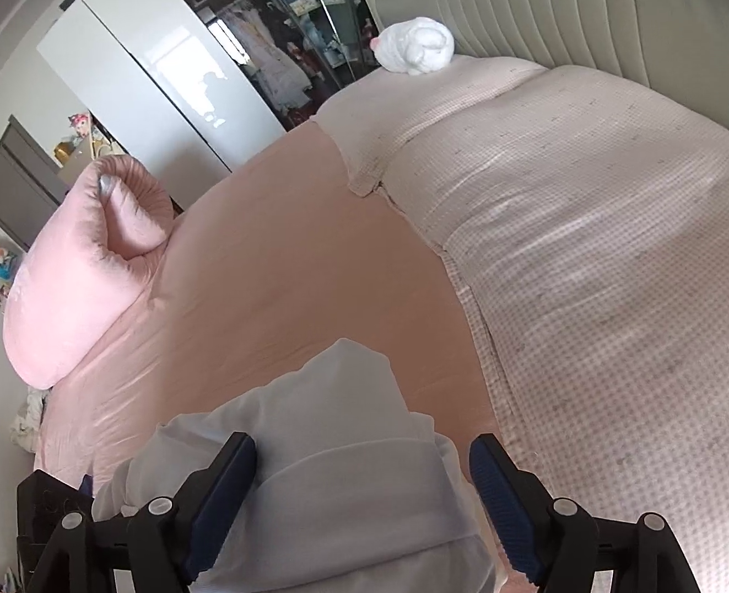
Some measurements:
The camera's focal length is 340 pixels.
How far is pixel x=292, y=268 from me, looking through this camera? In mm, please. 482 mm
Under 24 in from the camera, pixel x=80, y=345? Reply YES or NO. NO
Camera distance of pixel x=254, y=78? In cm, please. 144.2 cm
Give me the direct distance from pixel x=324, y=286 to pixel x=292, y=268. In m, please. 0.086 m
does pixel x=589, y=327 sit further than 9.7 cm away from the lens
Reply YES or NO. YES
